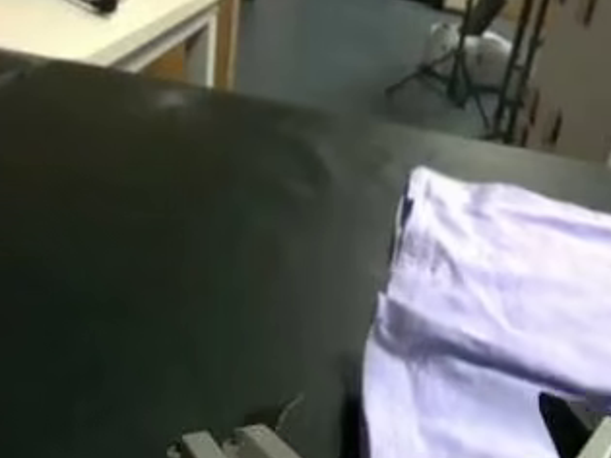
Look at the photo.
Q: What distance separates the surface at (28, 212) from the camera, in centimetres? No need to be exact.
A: From the lens, the surface at (28, 212) is about 38 cm away.
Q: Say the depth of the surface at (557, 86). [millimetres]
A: Looking through the camera, the surface at (557, 86) is about 1624 mm away.
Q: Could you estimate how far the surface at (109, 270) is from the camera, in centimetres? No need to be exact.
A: The surface at (109, 270) is at a depth of 34 cm.
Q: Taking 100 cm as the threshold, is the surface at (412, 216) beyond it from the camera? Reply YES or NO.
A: NO.
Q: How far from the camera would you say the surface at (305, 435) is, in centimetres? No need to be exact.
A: The distance between the lens and the surface at (305, 435) is 25 cm.
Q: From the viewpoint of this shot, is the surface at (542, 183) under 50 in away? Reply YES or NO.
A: YES.
